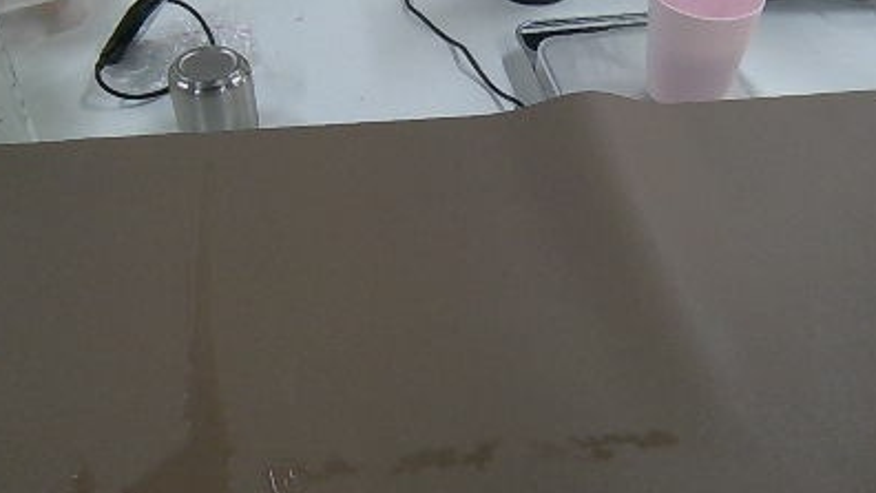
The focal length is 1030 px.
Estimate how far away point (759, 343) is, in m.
0.47
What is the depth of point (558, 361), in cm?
46.2
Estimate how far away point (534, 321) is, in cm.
47.9
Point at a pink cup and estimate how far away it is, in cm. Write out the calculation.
Pixel: (706, 3)
Edge pixels: (649, 29), (751, 34)
Span in the image = √((751 - 649)² + (34 - 29)²) = 102 px
Real span ≈ 6.5 cm
Depth = focal length × real span / span in the image = 1030 × 6.5 / 102 = 65.6 cm
